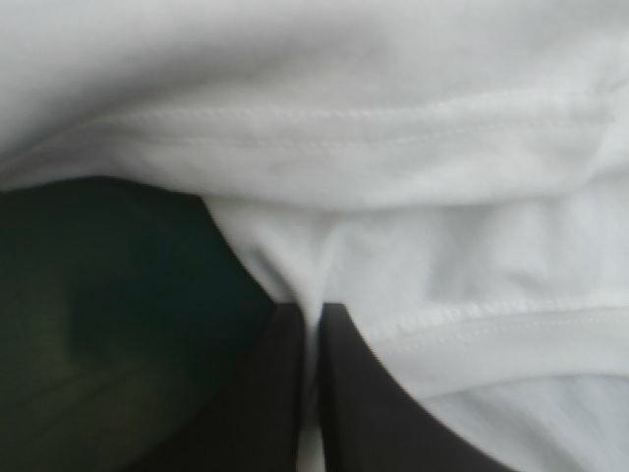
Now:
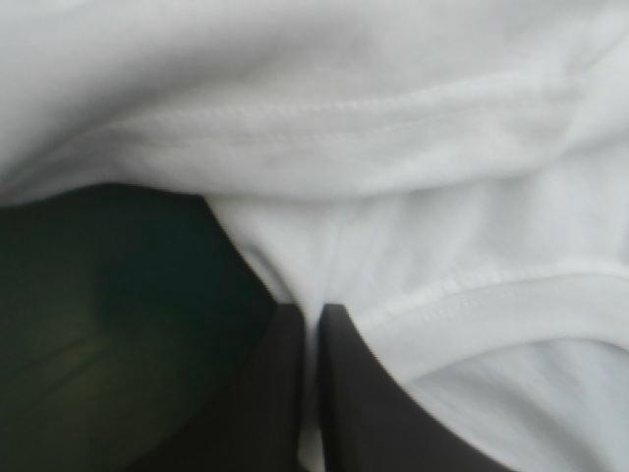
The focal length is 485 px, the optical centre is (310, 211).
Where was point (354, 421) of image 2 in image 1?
on the gripper
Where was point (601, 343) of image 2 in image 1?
out of view
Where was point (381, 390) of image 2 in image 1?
on the gripper
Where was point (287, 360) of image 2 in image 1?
on the gripper
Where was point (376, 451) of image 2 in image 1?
on the gripper
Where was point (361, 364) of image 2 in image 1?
on the gripper
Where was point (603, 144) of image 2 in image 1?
out of view
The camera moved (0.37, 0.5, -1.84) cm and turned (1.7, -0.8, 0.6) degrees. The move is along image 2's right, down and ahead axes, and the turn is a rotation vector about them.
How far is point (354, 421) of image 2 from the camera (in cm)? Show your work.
In image 1: it moves with the camera, so can't triangulate
Depth by eye ≈ 7.0 cm
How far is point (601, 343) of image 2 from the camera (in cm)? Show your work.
In image 1: out of view, so can't triangulate
Depth by eye ≈ 14.0 cm
